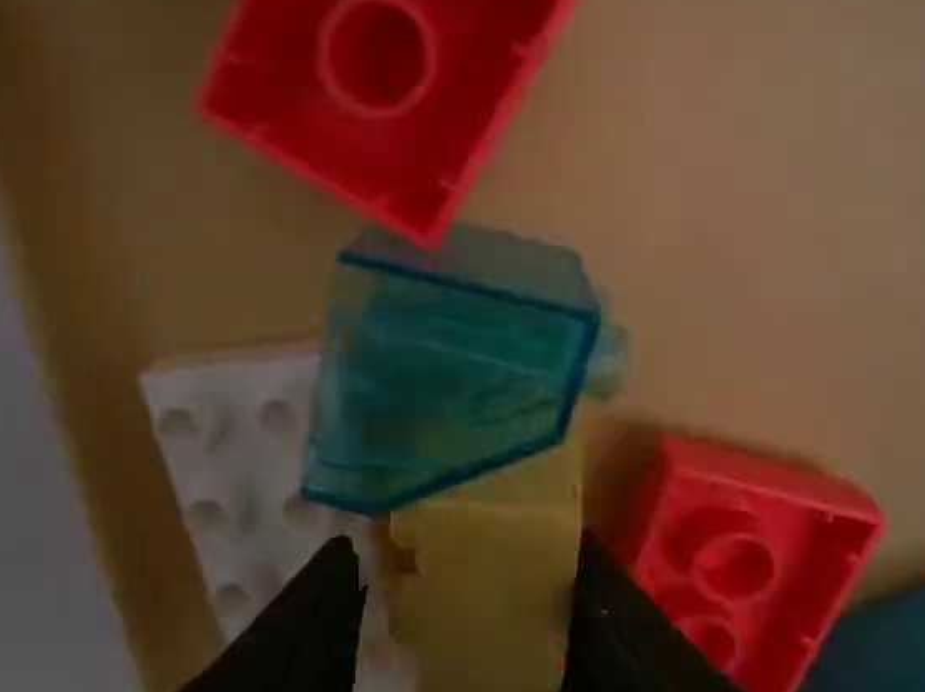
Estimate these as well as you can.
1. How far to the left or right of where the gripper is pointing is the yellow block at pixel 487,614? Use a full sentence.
To line the gripper up with the yellow block at pixel 487,614, it needs to move 0.3 cm right.
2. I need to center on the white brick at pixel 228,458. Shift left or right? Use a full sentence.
The white brick at pixel 228,458 lies to the gripper's left.
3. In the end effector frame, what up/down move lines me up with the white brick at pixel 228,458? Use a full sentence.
To bring the jaws onto the white brick at pixel 228,458 vertically in the wrist view, the gripper should travel 0.4 cm up.
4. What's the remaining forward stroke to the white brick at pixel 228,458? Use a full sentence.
The remaining forward travel before the fingers are even with the white brick at pixel 228,458 is 2.0 cm.
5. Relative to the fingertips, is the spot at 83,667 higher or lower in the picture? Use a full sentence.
In the picture, the spot at 83,667 appears lower than the fingertips.
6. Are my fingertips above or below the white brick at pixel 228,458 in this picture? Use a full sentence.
The fingertips appear below the white brick at pixel 228,458 in the picture.
